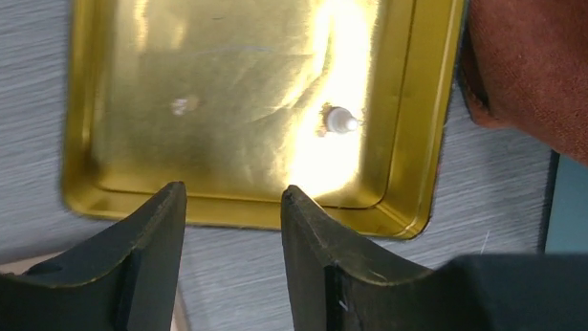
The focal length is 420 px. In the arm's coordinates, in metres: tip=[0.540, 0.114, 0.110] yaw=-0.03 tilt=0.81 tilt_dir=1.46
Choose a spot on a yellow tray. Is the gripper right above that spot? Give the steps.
Yellow tray: pixel (265, 17)
Going straight down, the gripper lands at: (220, 165)
Offset right in the image ≈ 0.024 m
Offset up in the image ≈ 0.081 m
Image right, in the arm's axes = (cos(yaw), sin(yaw)) = (cos(-0.03), sin(-0.03)) = (1.000, -0.030)
Image up, in the arm's axes = (-sin(yaw), cos(yaw)) = (0.030, 1.000)
Move = offset right × image right + offset up × image up = 0.024 × (1.000, -0.030) + 0.081 × (0.030, 1.000) = (0.026, 0.080) m
Goal = tip + move = (0.540, 0.114) + (0.026, 0.080) = (0.566, 0.194) m
Distance to move = √(0.026² + 0.080²) = 0.084 m
Lined up (within 0.02 m)? 0.084 ≥ 0.02, so no
